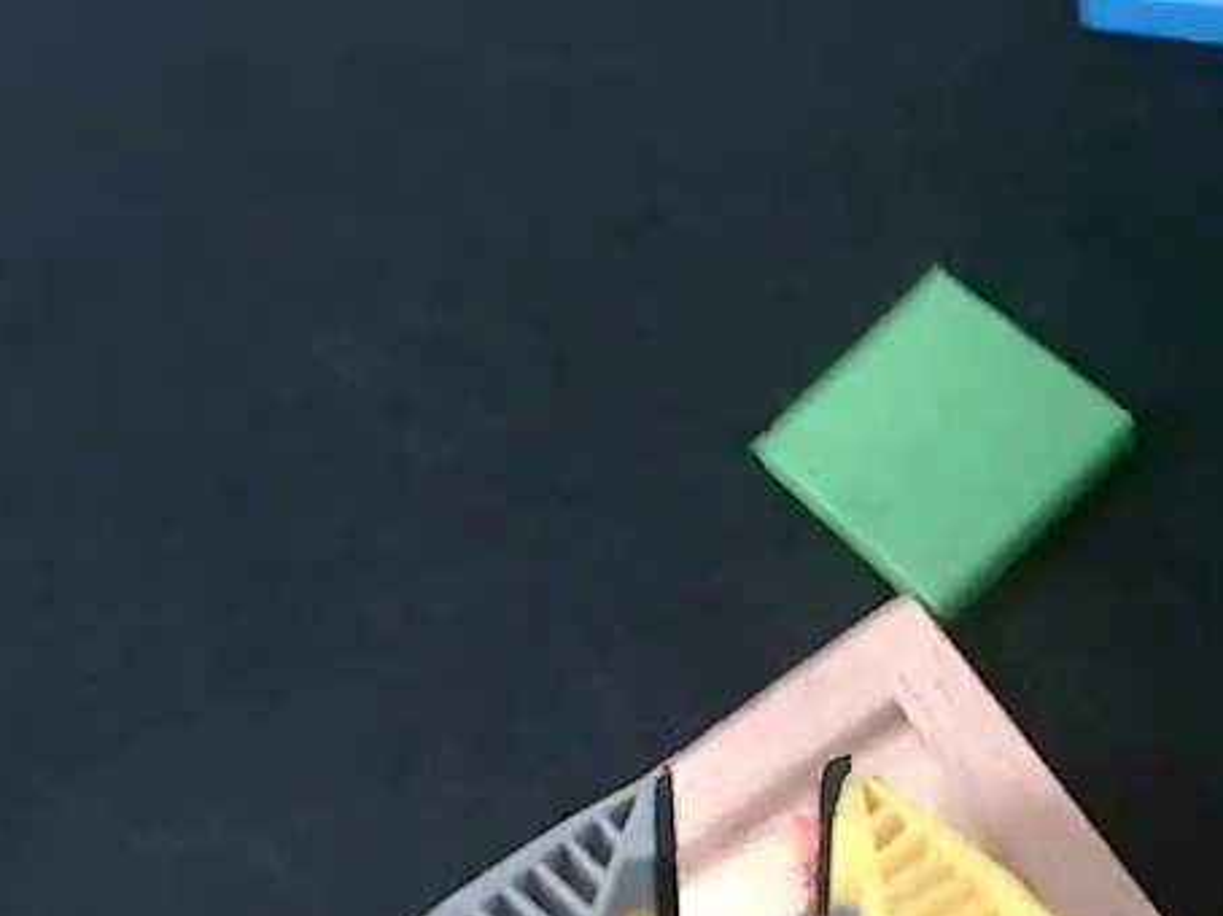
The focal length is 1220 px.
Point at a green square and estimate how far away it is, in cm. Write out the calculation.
Position in the image: (946, 440)
Opposite edges: (844, 541), (1041, 344)
Apparent size = sqrt((1041 - 844)^2 + (541 - 344)^2) = 279 px
Actual size: about 3.6 cm
Depth = focal length * actual size / apparent size = 1220 * 3.6 / 279 = 15.7 cm
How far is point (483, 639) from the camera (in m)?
0.170
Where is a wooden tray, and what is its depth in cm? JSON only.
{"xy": [995, 758], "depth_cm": 14.8}
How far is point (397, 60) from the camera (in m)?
0.206
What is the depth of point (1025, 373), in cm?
15.8
